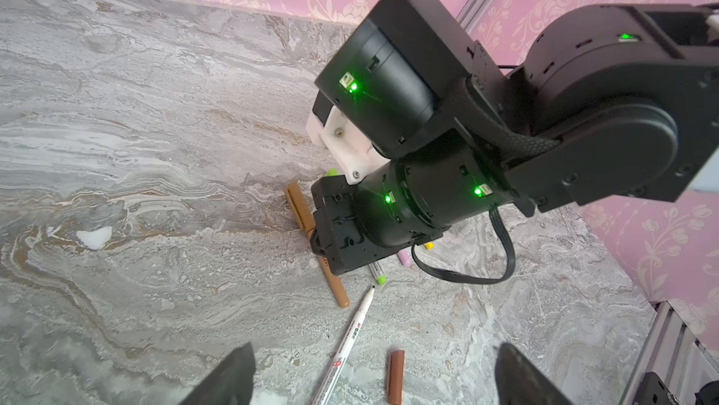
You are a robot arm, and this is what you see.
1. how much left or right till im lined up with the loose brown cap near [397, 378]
Right: 2.2 centimeters.
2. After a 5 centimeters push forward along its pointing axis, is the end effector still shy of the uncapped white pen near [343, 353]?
Yes.
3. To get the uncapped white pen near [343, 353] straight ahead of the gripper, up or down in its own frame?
Down.
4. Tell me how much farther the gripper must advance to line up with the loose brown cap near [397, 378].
Approximately 11.4 centimeters.
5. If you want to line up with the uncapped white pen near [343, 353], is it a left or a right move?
Left.
